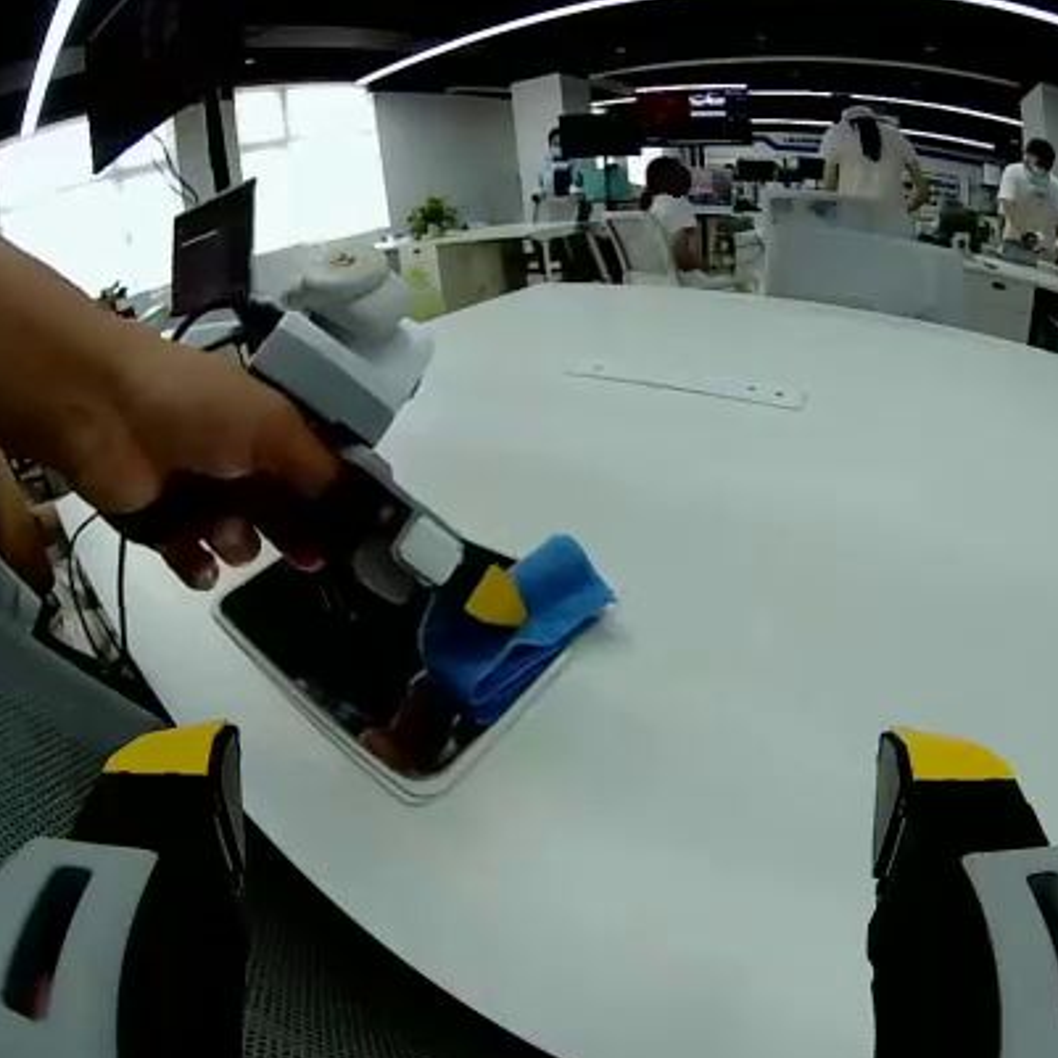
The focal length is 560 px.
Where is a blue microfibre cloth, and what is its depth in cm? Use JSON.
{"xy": [484, 663], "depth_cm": 26.8}
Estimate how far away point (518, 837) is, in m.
0.196
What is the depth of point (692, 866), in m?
0.175
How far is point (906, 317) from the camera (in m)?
0.919
